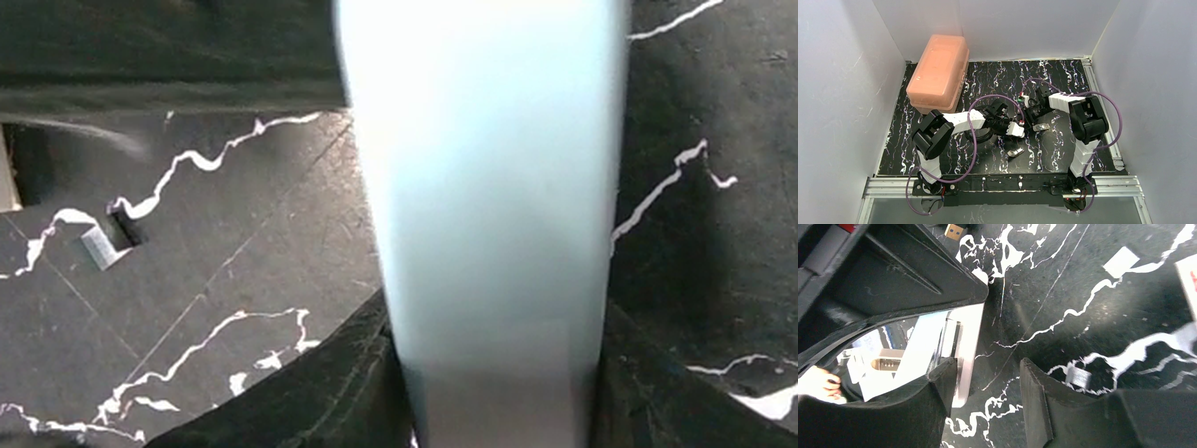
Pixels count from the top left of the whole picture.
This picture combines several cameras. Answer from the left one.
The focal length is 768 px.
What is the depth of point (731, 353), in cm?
15.0
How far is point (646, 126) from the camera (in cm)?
14.6
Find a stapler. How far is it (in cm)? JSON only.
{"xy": [484, 184], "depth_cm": 8.6}
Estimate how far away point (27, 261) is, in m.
0.193
